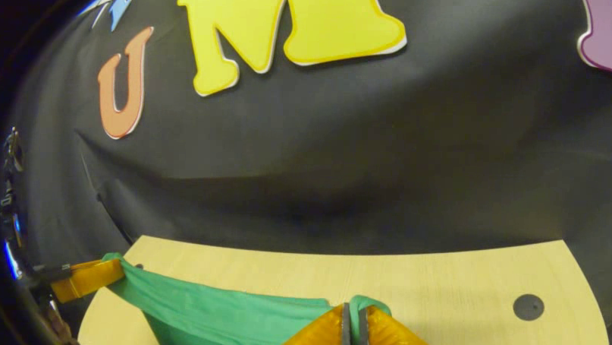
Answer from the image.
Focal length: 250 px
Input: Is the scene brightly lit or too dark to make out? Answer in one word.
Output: Bright
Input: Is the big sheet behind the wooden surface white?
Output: No, the sheet behind the wooden surface is black.
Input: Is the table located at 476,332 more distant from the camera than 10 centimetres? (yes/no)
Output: yes
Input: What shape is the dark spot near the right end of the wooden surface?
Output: It is round.
